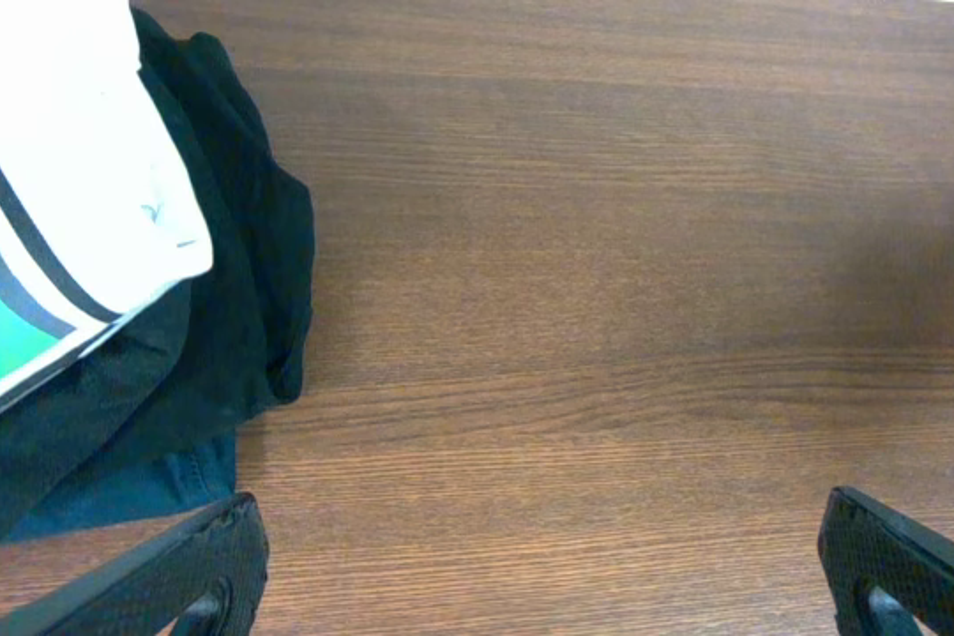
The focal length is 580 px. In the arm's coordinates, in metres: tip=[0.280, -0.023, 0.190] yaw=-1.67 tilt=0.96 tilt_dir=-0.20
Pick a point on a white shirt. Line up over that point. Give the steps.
White shirt: pixel (69, 161)
Where the gripper would land: (485, 592)
Gap right in the picture ~ -0.142 m
Gap up in the picture ~ 0.110 m
Picture right, in the arm's axes = (cos(yaw), sin(yaw)) = (cos(-1.67), sin(-1.67)) = (-0.099, -0.995)
Picture up, in the arm's axes = (-sin(yaw), cos(yaw)) = (0.995, -0.099)
Move = gap right * picture right + gap up * picture up = -0.142 * (-0.099, -0.995) + 0.110 * (0.995, -0.099) = (0.124, 0.130) m
Target = tip + move = (0.280, -0.023) + (0.124, 0.130) = (0.404, 0.107) m
Distance to move = sqrt(0.124**2 + 0.130**2) = 0.180 m
Lined up before the move (within 0.02 m)? 0.180 >= 0.02, so no
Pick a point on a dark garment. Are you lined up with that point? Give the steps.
Dark garment: pixel (230, 301)
Where the gripper would land: (485, 592)
Gap right in the picture ~ -0.128 m
Gap up in the picture ~ 0.117 m
Picture right, in the arm's axes = (cos(yaw), sin(yaw)) = (cos(-1.67), sin(-1.67)) = (-0.099, -0.995)
Picture up, in the arm's axes = (-sin(yaw), cos(yaw)) = (0.995, -0.099)
Move = gap right * picture right + gap up * picture up = -0.128 * (-0.099, -0.995) + 0.117 * (0.995, -0.099) = (0.129, 0.116) m
Target = tip + move = (0.280, -0.023) + (0.129, 0.116) = (0.409, 0.093) m
Distance to move = sqrt(0.129**2 + 0.116**2) = 0.173 m
Lined up (within 0.02 m)? 0.173 >= 0.02, so no
